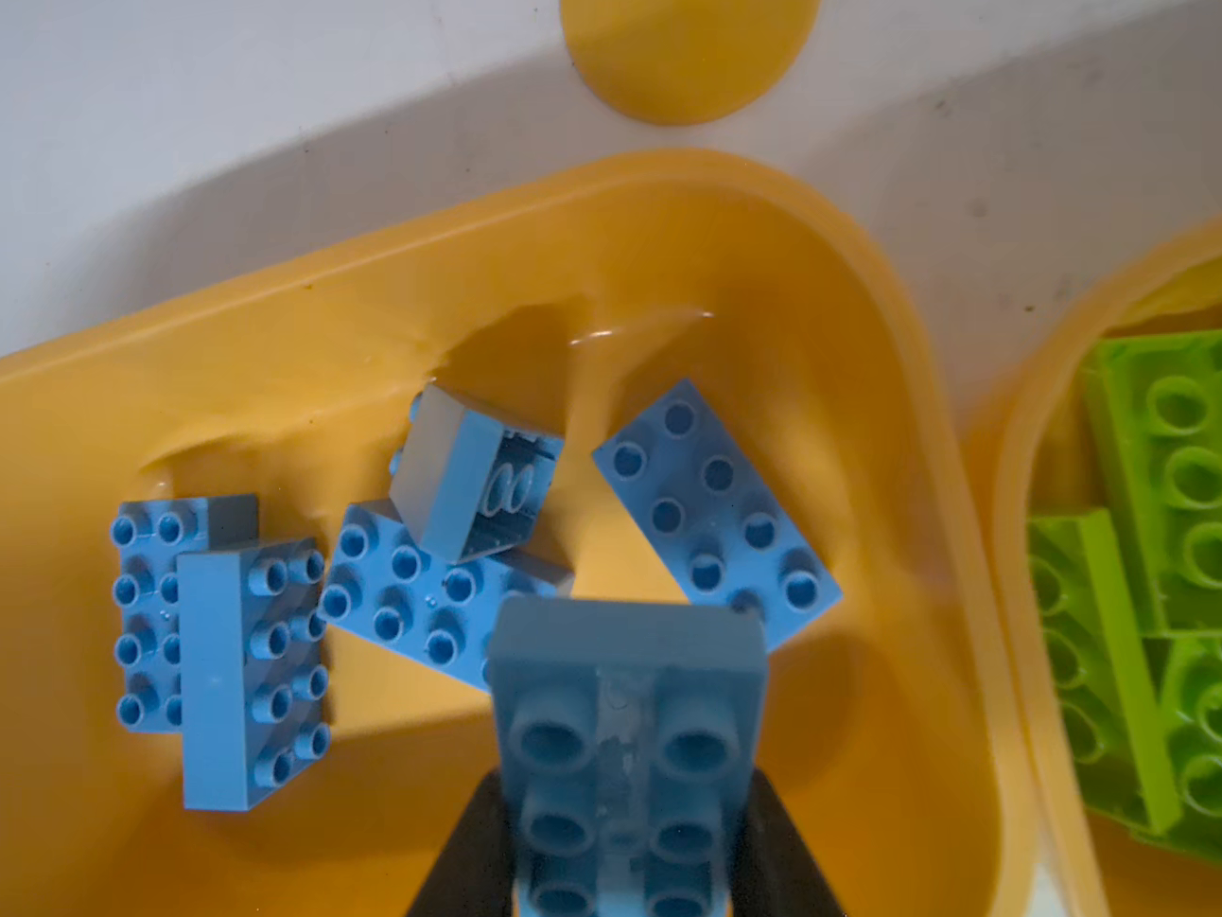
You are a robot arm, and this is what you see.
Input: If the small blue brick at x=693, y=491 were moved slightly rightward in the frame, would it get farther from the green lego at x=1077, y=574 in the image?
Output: no
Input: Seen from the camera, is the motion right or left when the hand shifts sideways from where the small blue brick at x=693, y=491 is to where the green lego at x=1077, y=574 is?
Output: right
